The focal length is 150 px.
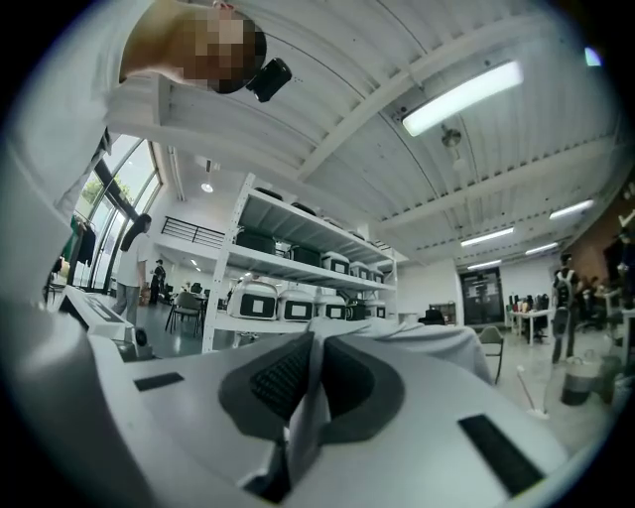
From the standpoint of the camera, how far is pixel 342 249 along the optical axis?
1771mm

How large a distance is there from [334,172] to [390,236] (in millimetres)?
1976

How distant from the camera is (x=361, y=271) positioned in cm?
164.1

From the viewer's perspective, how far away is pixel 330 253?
56.24 inches

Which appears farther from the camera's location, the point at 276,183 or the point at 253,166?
the point at 276,183

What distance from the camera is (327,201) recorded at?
215.5 cm

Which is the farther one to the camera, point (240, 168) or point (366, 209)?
point (366, 209)

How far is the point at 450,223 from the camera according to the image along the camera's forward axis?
99.03 inches

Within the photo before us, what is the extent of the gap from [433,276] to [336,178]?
434.3 cm

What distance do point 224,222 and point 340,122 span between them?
640.5 centimetres

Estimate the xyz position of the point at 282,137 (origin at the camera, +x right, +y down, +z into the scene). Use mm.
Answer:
(-423, -1341, 1448)

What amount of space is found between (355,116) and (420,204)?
1936mm

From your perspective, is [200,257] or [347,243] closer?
[347,243]

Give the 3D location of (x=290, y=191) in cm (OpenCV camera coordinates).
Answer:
(-39.3, -84.3, 193.7)

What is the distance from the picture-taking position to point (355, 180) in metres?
2.018

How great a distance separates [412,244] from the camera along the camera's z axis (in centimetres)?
358.5

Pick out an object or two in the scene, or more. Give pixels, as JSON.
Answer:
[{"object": "garment", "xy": [437, 342]}, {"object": "cloth", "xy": [309, 408]}]

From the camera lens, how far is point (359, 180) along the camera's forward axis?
200.4 centimetres
